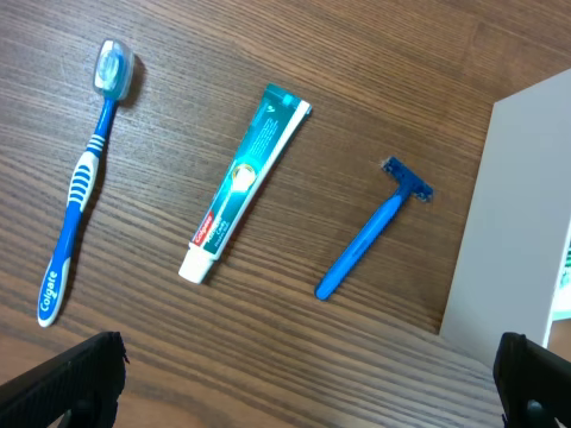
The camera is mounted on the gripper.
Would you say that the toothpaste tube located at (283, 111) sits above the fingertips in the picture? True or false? True.
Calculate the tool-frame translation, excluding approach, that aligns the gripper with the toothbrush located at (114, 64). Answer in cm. Aligning the claw with the toothbrush located at (114, 64) in the end effector's frame takes 12.1 centimeters to the left and 5.2 centimeters up.
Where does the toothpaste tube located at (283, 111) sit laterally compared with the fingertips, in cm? Centering the tool tip on the toothpaste tube located at (283, 111) calls for a sideways translation of 1.9 centimeters to the left.
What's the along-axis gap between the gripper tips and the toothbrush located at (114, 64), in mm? The axial distance from the jaws to the toothbrush located at (114, 64) is 182 millimeters.
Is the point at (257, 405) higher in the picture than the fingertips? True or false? False.
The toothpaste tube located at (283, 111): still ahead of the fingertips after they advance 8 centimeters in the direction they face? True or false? true
